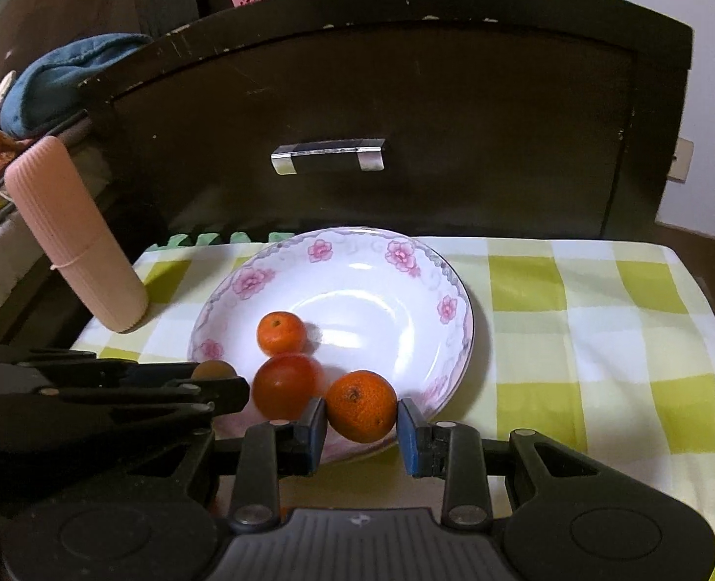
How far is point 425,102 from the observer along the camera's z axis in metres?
0.23

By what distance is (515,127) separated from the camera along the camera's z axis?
227 millimetres

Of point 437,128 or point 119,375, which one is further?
point 437,128

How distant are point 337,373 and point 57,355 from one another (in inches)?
6.70

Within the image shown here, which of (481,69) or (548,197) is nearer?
(481,69)

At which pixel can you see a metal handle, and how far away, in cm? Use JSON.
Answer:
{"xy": [330, 154], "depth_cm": 26.4}

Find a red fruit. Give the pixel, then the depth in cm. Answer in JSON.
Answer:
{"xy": [286, 386], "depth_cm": 18.4}

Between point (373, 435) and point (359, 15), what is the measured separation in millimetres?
250

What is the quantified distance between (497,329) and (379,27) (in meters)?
0.22

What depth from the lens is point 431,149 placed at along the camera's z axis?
0.851ft

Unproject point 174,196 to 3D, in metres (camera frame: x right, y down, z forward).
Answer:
(-0.197, -0.106, 0.352)

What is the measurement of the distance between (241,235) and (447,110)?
23.5 centimetres

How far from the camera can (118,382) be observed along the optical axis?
0.16 m

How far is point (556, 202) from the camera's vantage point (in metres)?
0.26

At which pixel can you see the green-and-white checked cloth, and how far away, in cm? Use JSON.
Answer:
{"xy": [602, 334], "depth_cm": 21.0}

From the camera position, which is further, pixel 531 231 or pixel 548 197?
pixel 531 231

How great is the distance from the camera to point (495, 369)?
0.22m

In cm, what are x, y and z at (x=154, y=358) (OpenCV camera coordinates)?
(-17.1, 5.4, 26.9)

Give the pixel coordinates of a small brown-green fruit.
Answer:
(213, 370)

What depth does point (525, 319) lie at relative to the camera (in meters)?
0.23

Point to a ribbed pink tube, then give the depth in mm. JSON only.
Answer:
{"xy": [75, 236], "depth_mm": 220}

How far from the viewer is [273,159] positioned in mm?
277
